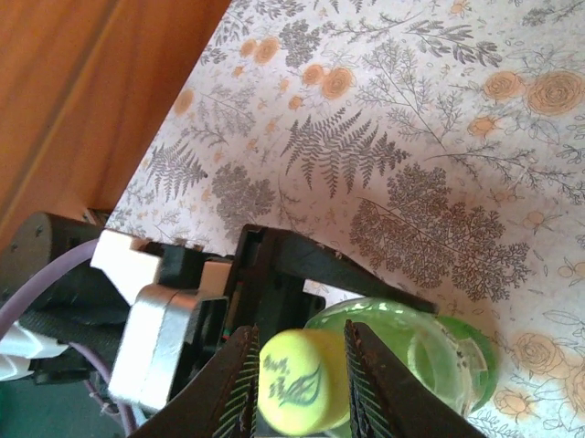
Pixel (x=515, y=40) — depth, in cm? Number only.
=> 31.0
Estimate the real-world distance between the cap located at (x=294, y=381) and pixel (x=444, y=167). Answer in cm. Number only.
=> 27.1
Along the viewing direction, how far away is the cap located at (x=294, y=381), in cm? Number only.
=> 10.3
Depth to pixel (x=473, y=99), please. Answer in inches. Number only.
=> 12.5
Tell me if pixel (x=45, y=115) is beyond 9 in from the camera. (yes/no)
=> Yes
